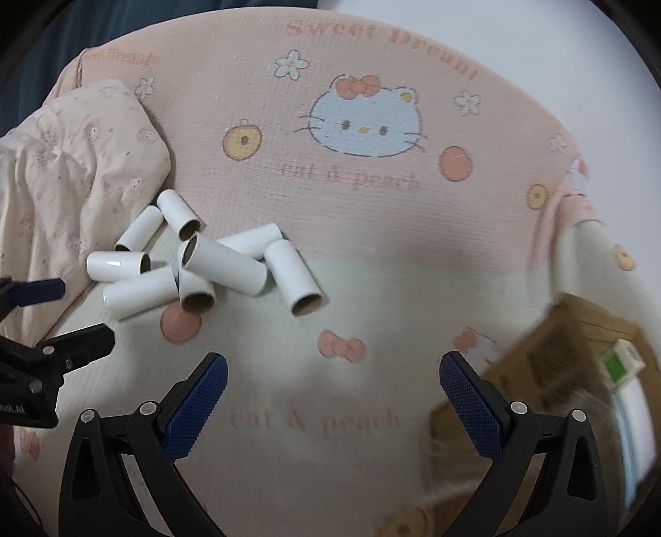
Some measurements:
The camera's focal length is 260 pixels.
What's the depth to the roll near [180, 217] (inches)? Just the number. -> 12.6
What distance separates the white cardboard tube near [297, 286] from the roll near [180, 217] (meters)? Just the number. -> 0.211
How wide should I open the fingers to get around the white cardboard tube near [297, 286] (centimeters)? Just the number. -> 4.2
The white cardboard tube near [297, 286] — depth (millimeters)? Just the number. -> 289
